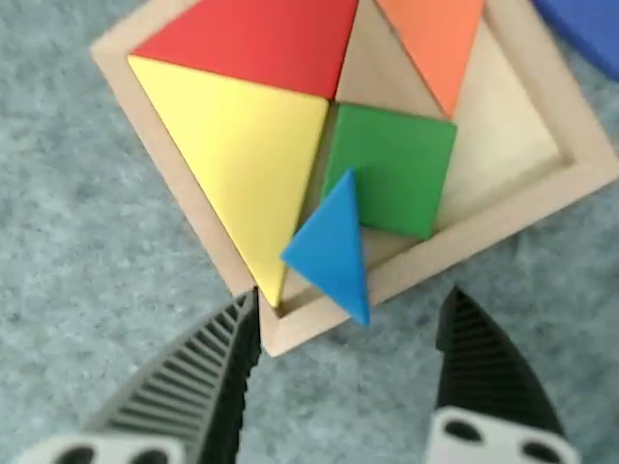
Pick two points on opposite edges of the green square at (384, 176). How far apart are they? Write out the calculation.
Actual size ≈ 3.4 cm
Edges: (373, 228), (399, 112)
Size in the image = √((399 − 373)² + (228 − 112)²) = 119 px
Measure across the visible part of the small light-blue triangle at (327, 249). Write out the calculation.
Actual size ≈ 2.4 cm
Edges: (282, 254), (362, 246)
Size in the image = √((362 − 282)² + (254 − 246)²) = 80 px
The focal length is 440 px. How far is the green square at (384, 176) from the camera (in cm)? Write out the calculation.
Distance = focal length × actual size ÷ size in the image = 440 × 3.4 ÷ 119 = 12.6 cm
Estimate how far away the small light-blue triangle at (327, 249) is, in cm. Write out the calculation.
Distance = focal length × actual size ÷ size in the image = 440 × 2.4 ÷ 80 = 13.2 cm
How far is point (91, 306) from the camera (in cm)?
16.0
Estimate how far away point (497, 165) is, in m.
0.126
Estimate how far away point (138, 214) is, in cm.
15.0
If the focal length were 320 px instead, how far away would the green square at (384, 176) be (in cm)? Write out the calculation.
Distance = focal length × actual size ÷ size in the image = 320 × 3.4 ÷ 119 = 9.1 cm
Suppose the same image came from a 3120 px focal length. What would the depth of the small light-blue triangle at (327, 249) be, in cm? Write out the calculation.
Distance = focal length × actual size ÷ size in the image = 3120 × 2.4 ÷ 80 = 93.6 cm
